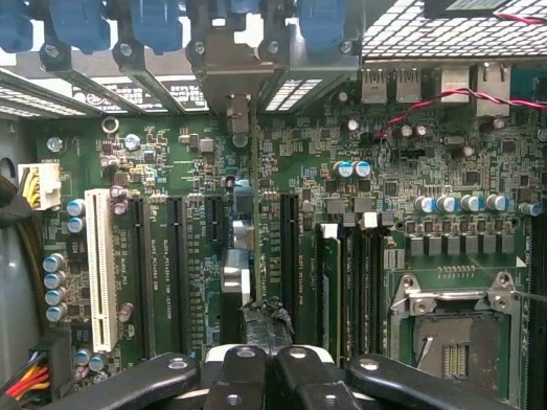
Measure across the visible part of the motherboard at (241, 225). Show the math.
Physical size ≈ 27.5 cm
Endpoints: (44, 217), (531, 239)
Size in pixels = √((531 − 44)² + (239 − 217)²) = 487 px
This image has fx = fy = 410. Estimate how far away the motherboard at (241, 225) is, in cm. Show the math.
Distance from the camera = focal length × physical size / size in pixels = 410 × 27.5 / 487 = 23.2 cm
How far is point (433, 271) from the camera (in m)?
0.233
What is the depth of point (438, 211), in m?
0.230
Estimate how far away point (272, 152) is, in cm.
22.6
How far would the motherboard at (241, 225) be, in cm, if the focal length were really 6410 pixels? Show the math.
Distance from the camera = focal length × physical size / size in pixels = 6410 × 27.5 / 487 = 362.0 cm
